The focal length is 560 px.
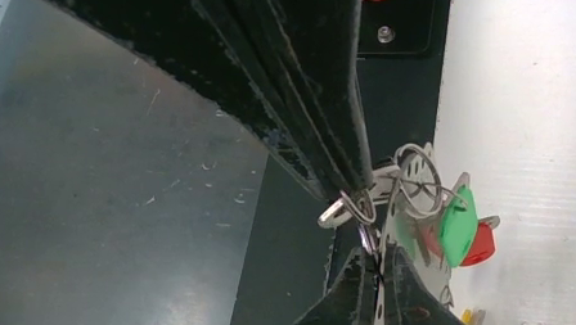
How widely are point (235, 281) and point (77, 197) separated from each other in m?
0.173

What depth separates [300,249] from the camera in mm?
402

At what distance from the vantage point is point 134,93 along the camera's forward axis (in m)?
0.524

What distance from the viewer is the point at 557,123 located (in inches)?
14.24

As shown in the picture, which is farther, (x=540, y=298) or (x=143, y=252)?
(x=143, y=252)

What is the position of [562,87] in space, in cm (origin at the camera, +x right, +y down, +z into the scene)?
(19.4, -5.4, 37.0)

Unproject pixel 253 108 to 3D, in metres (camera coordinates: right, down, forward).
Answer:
(-0.005, -0.008, 0.086)

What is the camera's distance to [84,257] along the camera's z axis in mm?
474

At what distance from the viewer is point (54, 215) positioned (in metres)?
0.504

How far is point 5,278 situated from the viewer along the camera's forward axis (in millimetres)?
496

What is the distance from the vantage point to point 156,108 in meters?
0.507

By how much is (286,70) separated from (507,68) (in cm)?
35.8

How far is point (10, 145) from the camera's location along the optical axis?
557 millimetres

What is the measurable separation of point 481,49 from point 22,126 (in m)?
0.419

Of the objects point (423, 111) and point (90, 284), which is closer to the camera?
point (423, 111)

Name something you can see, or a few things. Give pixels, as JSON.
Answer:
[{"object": "keyring", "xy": [415, 179]}, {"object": "green-capped key", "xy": [459, 225]}]

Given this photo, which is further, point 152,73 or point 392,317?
point 152,73

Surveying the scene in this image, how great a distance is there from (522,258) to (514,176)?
0.189 ft
